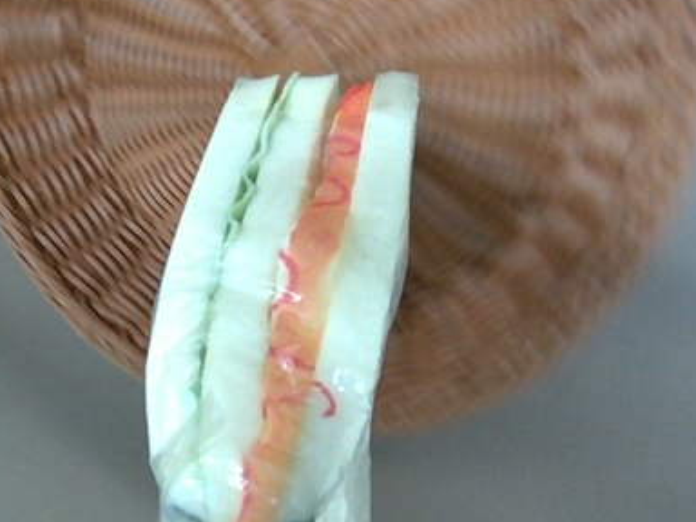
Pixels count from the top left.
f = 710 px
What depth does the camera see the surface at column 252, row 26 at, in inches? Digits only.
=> 11.9
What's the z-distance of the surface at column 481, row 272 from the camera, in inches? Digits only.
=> 11.8
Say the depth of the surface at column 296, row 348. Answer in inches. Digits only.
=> 5.4
